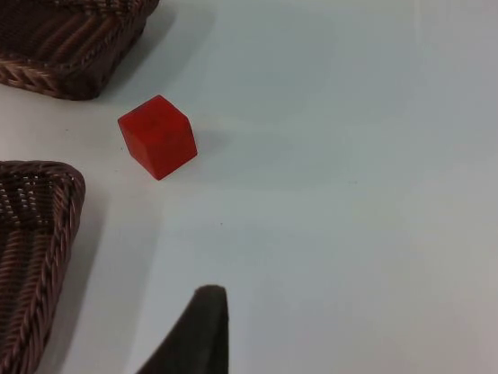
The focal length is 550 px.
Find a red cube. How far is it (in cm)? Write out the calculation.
Pixel: (156, 130)
Edge pixels: (140, 105), (177, 167)
Span in the image = sqrt((177 - 140)^2 + (167 - 105)^2) = 72 px
Real span ≈ 6.6 cm
Depth = focal length * real span / span in the image = 550 * 6.6 / 72 = 50.4 cm
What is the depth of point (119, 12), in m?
0.661
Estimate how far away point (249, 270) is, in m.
0.440
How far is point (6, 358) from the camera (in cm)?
34.3
